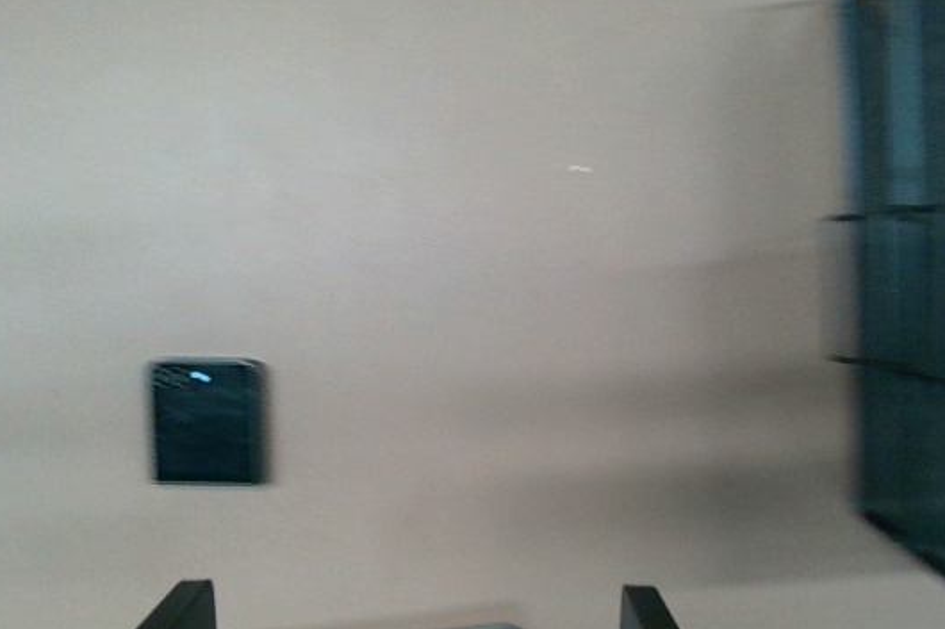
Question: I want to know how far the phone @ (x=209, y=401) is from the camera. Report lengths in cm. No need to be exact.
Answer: 45

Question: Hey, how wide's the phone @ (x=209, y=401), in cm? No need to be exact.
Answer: 8

